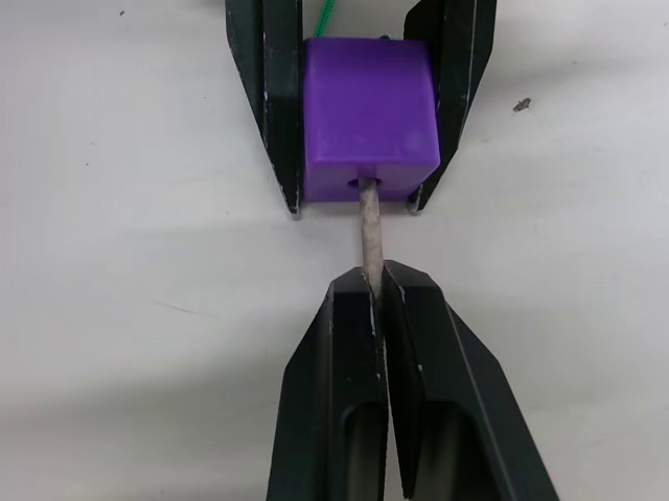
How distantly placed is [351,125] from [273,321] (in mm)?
49

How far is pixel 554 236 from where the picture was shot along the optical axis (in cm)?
11.3

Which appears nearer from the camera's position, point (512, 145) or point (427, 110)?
point (427, 110)

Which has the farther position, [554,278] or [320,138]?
[554,278]

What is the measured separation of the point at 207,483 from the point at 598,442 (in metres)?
0.092

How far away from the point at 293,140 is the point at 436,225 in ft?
0.148

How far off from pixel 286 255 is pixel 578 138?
0.316 feet

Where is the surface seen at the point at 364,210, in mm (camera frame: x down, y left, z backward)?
(-9, -7, -96)

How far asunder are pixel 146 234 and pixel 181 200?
12 millimetres

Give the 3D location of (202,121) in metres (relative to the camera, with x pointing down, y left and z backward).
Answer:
(-0.035, 0.037, -0.114)

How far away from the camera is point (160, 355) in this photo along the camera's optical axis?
3.75 inches

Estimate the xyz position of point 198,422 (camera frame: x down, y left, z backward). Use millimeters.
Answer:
(39, 31, -91)

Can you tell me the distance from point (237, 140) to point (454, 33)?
0.061 m

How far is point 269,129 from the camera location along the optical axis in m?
0.091

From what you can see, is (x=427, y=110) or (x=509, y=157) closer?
(x=427, y=110)

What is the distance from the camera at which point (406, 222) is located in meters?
0.110

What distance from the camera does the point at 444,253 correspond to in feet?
0.356

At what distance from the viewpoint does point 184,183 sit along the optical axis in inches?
4.28

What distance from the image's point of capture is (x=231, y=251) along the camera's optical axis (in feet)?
0.342

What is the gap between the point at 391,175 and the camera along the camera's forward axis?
0.304 feet

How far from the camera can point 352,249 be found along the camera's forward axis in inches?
4.19
